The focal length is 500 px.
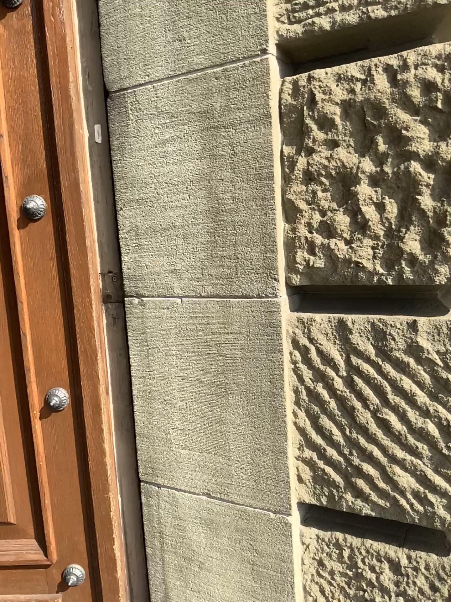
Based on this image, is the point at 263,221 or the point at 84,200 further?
the point at 84,200

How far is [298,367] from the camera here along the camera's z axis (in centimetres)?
112

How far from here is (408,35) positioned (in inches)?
39.4

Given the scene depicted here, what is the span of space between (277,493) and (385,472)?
0.86ft

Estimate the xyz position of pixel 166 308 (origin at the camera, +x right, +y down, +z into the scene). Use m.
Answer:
(-0.14, 0.03, 1.25)

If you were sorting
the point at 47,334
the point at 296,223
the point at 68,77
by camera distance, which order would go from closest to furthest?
the point at 296,223 < the point at 68,77 < the point at 47,334

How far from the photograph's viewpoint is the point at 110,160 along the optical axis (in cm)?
128

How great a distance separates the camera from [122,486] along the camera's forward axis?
4.67ft

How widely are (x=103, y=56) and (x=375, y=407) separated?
105 cm

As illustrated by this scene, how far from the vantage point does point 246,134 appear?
42.8 inches

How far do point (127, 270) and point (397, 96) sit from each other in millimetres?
745

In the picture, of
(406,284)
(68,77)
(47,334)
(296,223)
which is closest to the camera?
(406,284)

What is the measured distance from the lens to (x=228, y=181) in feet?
3.68

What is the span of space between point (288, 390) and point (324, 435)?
12 cm

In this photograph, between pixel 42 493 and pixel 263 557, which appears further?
pixel 42 493

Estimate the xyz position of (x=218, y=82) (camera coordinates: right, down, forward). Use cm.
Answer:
(-1, -47, 110)

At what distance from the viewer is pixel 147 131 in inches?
47.6

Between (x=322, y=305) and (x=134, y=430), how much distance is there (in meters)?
0.62

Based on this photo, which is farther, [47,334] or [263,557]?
[47,334]

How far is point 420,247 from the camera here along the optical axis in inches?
38.2

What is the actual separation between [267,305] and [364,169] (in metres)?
0.35

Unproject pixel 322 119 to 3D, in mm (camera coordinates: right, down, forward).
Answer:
(200, -358, 1033)

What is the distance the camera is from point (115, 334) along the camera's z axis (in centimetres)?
139
